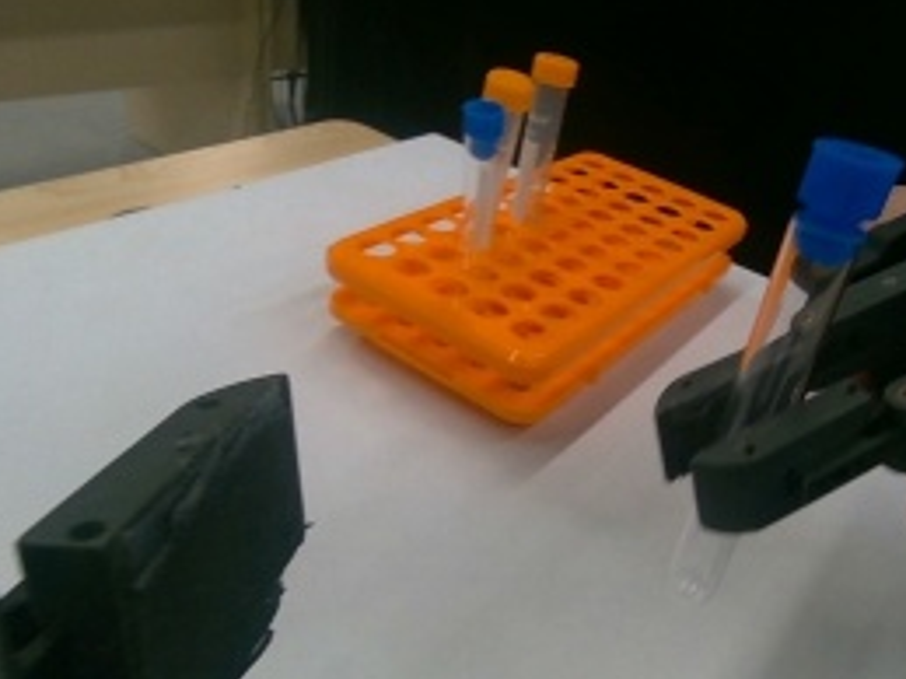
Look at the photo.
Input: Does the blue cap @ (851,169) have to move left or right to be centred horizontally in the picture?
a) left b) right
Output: a) left
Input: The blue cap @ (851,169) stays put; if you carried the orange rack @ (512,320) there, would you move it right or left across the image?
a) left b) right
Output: b) right
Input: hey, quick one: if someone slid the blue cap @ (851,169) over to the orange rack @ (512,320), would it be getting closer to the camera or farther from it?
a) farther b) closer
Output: a) farther
